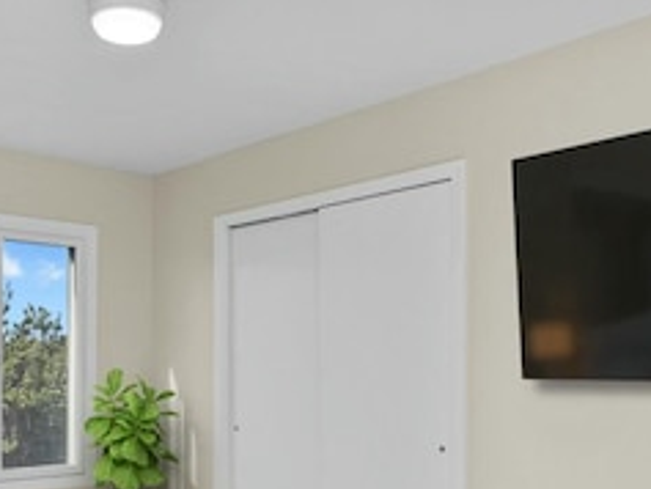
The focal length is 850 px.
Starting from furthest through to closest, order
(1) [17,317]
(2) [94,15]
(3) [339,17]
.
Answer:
(1) [17,317] → (3) [339,17] → (2) [94,15]

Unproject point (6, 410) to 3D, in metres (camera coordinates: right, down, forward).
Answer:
(-1.85, 0.96, 4.65)

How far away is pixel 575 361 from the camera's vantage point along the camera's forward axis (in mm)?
3344

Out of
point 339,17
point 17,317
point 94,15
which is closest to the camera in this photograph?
point 94,15

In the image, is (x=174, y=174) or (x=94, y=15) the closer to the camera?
(x=94, y=15)

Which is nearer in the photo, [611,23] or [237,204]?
[611,23]

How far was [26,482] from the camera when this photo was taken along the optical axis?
4.61 m

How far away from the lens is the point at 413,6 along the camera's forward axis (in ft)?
10.5

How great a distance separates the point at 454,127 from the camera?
395 centimetres

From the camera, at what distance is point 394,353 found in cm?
407

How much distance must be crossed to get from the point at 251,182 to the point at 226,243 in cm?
40

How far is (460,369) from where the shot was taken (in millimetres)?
3764

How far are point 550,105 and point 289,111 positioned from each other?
1281mm

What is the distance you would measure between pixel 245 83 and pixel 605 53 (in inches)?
57.0

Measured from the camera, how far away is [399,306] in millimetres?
4087

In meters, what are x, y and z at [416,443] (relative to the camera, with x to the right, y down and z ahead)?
(0.41, 0.93, 3.93)

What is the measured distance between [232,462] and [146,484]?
52cm

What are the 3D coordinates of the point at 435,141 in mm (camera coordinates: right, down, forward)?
(465, -439, 4012)

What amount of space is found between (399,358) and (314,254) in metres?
0.83

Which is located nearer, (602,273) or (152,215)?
(602,273)

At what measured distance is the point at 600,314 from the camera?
3.29 meters

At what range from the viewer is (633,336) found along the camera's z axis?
3.20 metres

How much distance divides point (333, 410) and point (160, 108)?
5.66 ft
